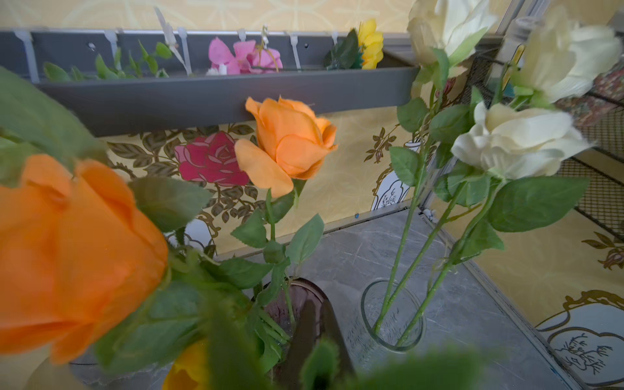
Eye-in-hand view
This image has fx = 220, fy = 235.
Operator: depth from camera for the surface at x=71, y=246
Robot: Depth: 68 mm.
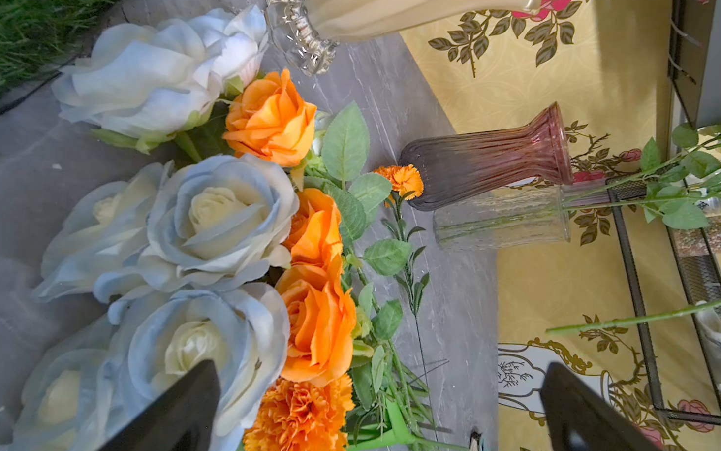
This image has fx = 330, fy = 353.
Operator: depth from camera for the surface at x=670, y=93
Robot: Depth: 576 mm.
